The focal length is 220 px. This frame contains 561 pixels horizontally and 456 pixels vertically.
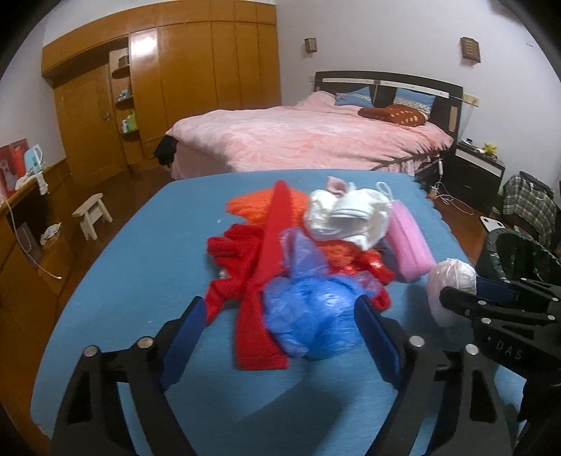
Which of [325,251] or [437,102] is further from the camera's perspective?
[437,102]

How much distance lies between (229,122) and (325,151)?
0.650 metres

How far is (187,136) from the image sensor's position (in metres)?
0.975

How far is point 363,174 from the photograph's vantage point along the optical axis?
1.450ft

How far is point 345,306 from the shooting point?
0.479 ft

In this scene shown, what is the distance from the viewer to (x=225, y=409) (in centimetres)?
11.8

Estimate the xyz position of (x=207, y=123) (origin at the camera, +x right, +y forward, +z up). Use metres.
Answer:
(-0.426, 1.066, 0.672)

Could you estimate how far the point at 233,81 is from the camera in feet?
8.092

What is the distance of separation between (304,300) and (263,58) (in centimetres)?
370.7

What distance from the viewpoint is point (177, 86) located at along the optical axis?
205.3 centimetres

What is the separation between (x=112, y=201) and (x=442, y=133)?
324.0cm

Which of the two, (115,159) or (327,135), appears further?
(115,159)

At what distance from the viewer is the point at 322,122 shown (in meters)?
0.962

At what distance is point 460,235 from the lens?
101.3 cm

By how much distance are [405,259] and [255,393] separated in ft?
0.616

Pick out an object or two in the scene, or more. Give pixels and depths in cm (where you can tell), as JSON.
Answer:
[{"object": "white crumpled bag", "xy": [346, 214], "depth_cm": 15.0}, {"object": "small stool", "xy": [93, 214]}, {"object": "pink bed", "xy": [309, 140], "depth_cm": 65.6}, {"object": "low cabinet", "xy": [25, 224]}, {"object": "crumpled blue plastic bag", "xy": [309, 315], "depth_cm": 14.1}, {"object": "pink mesh pouch", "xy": [410, 241]}]

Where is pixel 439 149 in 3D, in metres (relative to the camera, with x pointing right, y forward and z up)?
(1.176, 1.170, 0.668)
